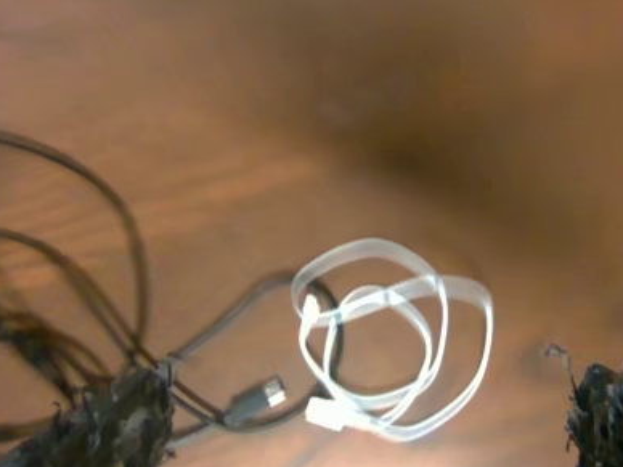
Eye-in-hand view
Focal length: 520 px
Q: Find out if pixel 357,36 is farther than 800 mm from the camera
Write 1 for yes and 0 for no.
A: 0
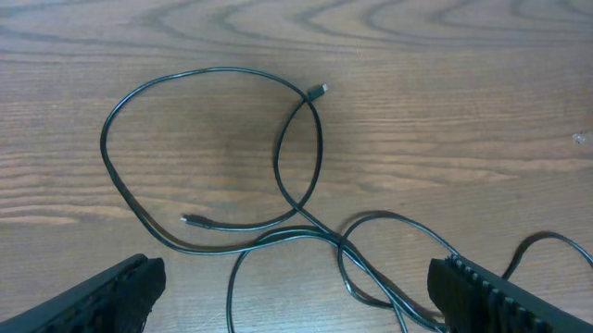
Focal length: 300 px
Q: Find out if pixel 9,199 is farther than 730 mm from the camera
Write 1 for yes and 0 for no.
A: 0
